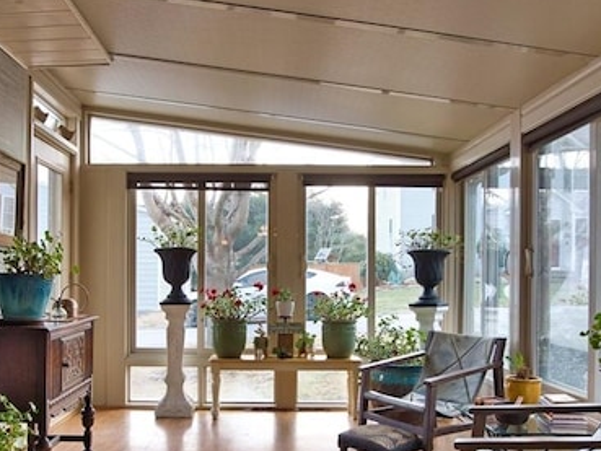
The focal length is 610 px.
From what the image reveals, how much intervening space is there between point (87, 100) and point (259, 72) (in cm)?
204

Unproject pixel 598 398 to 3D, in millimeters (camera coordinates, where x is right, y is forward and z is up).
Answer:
(1527, 3149, -890)

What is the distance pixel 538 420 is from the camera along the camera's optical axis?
10.8ft

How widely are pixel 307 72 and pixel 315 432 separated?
8.46ft

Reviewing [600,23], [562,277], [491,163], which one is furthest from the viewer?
[491,163]

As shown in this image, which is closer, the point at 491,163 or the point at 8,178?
the point at 8,178

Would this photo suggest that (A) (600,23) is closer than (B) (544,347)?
Yes

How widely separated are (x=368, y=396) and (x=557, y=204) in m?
1.66

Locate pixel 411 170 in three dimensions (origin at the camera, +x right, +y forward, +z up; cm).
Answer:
(98, 555, 48)

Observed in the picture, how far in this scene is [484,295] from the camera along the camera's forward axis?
4.95 meters

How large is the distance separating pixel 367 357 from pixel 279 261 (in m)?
1.13

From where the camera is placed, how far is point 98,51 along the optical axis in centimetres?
374

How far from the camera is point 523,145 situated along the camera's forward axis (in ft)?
13.2

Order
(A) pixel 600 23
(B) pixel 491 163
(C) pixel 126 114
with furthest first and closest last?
1. (C) pixel 126 114
2. (B) pixel 491 163
3. (A) pixel 600 23

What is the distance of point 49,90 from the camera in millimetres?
4546

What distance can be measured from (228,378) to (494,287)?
2.40m

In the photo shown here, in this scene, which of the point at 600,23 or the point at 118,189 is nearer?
the point at 600,23

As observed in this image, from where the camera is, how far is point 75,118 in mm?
5239

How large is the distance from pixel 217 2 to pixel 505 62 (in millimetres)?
1513

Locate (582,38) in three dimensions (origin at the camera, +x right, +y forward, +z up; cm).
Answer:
(128, 295, 85)

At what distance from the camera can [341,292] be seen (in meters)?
5.39

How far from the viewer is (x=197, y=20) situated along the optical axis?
10.9 feet

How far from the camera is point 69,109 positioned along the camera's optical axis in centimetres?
504
